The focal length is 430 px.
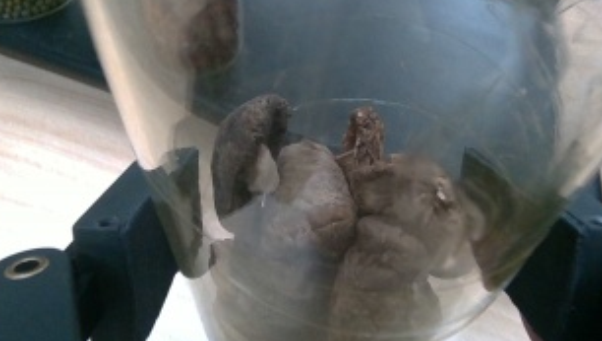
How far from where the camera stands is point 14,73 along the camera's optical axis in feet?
0.674

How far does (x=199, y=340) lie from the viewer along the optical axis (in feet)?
0.434

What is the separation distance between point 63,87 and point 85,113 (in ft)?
0.077

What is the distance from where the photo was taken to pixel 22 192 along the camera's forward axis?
0.527 feet

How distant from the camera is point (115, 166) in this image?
17.2cm

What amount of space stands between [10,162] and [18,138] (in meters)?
0.014

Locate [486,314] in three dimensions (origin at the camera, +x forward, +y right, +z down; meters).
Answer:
(0.146, 0.062, 0.048)

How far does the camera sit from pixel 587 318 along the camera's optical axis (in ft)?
0.243

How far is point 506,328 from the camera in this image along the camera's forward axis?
14.3cm

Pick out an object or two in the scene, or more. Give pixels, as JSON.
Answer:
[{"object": "jar", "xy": [329, 107]}]

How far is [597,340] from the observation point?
0.245 feet

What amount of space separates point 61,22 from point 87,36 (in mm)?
22

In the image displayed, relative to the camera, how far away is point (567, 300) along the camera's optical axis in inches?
2.90

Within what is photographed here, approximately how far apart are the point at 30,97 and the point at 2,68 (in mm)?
30

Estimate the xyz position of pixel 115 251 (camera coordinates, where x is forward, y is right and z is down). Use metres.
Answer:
(0.068, -0.030, 0.013)
